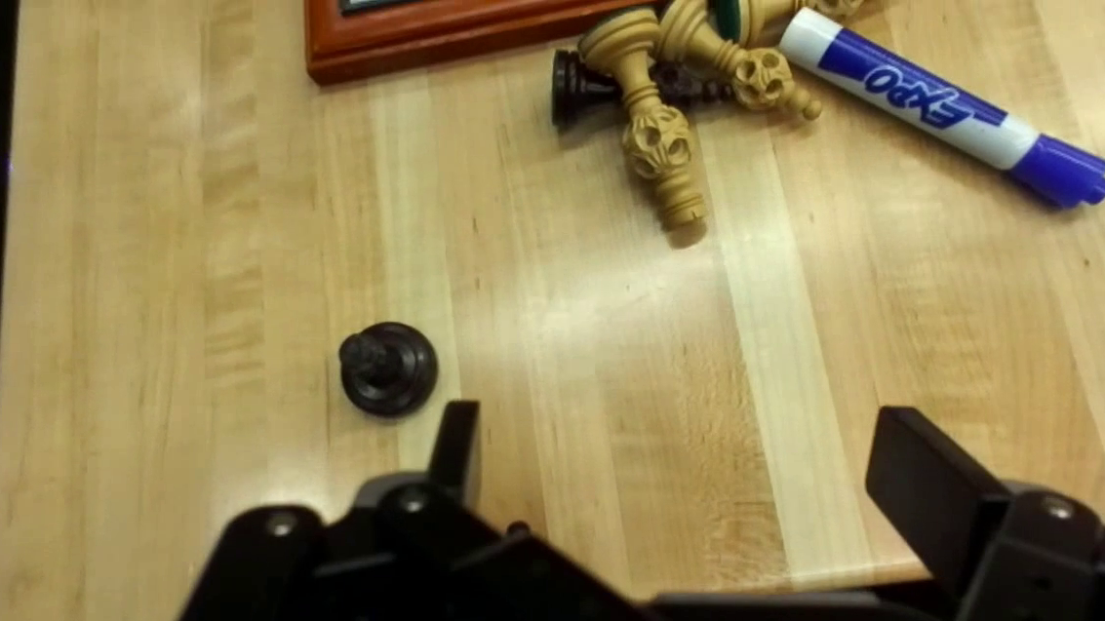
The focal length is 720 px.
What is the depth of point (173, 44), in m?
0.33
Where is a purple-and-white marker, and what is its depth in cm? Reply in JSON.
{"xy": [947, 107], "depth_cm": 24.7}
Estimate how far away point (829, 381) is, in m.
0.25
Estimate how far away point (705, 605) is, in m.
0.09
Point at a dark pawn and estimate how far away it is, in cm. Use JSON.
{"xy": [389, 371], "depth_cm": 25.8}
